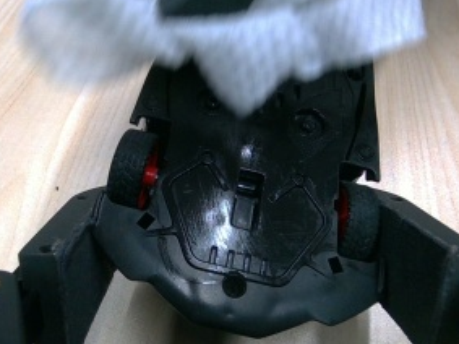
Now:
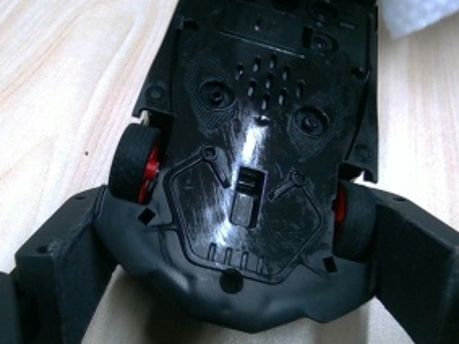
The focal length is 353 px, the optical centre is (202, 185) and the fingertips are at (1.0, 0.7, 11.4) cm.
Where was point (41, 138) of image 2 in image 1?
[14, 176]
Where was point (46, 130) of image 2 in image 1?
[18, 168]
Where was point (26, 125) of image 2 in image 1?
[0, 164]
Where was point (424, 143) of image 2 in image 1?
[391, 153]
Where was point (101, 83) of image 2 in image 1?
[71, 117]
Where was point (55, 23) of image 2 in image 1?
[27, 60]
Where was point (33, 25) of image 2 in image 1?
[5, 63]
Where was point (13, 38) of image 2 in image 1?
out of view
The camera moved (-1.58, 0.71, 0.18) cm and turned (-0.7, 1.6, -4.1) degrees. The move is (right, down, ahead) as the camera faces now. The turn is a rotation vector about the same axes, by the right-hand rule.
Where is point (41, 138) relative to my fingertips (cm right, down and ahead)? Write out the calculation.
Match in image 1: (14, 176)
Lens distortion: small
Without the rotation = (14, 176) rotated by (0.7, -1.6, 4.1) degrees = (2, 158)
Parallax in x = 2 - 41 = -39 px
Pixels from centre = 2 - 202 = -200 px
Depth = (focal length * move right - pixels from centre * move ahead) / parallax = (353 * (-1.58) - (-200) * 0.18) / (-39) = (-557.74 - (-36)) / (-39) = -521.74 / (-39) = 13.4 cm
Right of the camera = (x - centre x) * depth / focal length = (41 - 202) * 13.4 / 353 = -6.1 cm
Down from the camera = (y - centre y) * depth / focal length = (138 - 185) * 13.4 / 353 = -1.8 cm
From the fingertips = (right, down, depth) - fingertips = (-6.1, -1.8, 13.4) - (1.0, 0.7, 11.4) = (-7.1, -2.5, 2.0) cm
If I closed now, would that point be between the fingertips? no
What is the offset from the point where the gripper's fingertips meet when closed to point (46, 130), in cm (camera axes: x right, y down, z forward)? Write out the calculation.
Match in image 1: (18, 168)
Lens distortion: small
Without the rotation = (18, 168) rotated by (0.7, -1.6, 4.1) degrees = (7, 150)
Parallax in x = 7 - 46 = -39 px
Pixels from centre = 7 - 202 = -195 px
Depth = (focal length * move right - pixels from centre * move ahead) / parallax = (353 * (-1.58) - (-195) * 0.18) / (-39) = (-557.74 - (-35.1)) / (-39) = -522.64 / (-39) = 13.4 cm
Right of the camera = (x - centre x) * depth / focal length = (46 - 202) * 13.4 / 353 = -5.9 cm
Down from the camera = (y - centre y) * depth / focal length = (130 - 185) * 13.4 / 353 = -2.1 cm
From the fingertips = (right, down, depth) - fingertips = (-5.9, -2.1, 13.4) - (1.0, 0.7, 11.4) = (-6.9, -2.8, 2.0) cm
If I closed now, would that point be between the fingertips? no
